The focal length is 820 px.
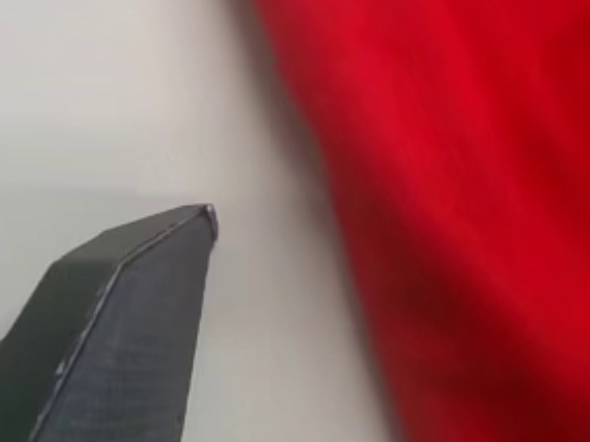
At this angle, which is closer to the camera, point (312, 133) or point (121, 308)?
point (121, 308)

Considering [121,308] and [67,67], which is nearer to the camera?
[121,308]

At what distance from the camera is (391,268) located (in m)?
0.099

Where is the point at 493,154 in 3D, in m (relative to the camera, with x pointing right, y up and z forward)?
(0.027, 0.009, 0.107)

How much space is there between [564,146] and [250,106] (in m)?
0.045

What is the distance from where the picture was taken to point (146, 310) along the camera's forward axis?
0.081m

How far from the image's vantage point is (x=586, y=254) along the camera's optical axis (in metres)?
0.104

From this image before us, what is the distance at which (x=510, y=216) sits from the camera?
10.3 centimetres

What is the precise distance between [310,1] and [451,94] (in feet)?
0.074

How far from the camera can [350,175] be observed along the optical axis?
102 millimetres

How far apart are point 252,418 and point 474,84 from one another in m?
0.053

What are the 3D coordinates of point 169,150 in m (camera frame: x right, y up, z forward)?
(-0.017, 0.010, 0.113)

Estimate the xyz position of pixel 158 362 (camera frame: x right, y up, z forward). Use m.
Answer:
(-0.013, -0.014, 0.083)

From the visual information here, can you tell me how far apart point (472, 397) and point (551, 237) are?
2.4 cm

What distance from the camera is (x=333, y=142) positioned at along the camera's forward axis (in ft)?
0.339

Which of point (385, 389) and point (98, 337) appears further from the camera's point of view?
point (385, 389)

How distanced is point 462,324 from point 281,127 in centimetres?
3.7

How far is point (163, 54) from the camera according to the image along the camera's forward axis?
117 mm

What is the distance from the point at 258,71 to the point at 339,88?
19 mm

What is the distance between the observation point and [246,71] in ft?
0.385

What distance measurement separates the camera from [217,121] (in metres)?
0.116
